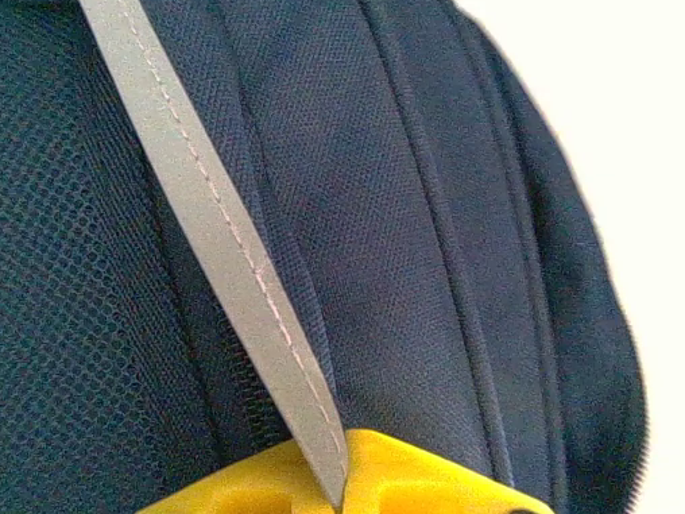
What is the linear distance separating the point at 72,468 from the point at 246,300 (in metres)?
0.047

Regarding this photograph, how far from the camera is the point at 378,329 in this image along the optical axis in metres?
0.114

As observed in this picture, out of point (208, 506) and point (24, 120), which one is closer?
point (208, 506)

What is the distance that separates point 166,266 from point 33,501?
0.146ft

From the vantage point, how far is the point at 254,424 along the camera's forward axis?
8.7 centimetres

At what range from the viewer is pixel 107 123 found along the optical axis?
0.088 meters

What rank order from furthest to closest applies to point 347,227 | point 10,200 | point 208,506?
point 347,227
point 10,200
point 208,506

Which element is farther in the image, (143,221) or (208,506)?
(143,221)

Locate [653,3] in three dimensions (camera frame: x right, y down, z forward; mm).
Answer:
(219, -179, 374)

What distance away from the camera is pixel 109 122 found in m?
0.088

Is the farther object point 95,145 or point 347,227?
point 347,227

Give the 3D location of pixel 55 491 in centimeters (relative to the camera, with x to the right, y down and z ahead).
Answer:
(-4.8, 3.9, 8.6)

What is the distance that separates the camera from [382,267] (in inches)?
4.61

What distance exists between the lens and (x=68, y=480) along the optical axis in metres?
0.087

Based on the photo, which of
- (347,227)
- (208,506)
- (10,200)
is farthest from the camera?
(347,227)

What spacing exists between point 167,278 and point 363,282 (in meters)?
0.044

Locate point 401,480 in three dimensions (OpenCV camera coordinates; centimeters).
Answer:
(0.8, 3.0, 7.2)

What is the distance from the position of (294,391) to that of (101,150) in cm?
5.2

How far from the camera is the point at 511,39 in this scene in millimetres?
330

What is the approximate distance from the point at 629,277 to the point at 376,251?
0.970 ft

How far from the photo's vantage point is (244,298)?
7.0 cm

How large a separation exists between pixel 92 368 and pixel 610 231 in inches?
13.40

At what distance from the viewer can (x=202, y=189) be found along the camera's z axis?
0.231 feet
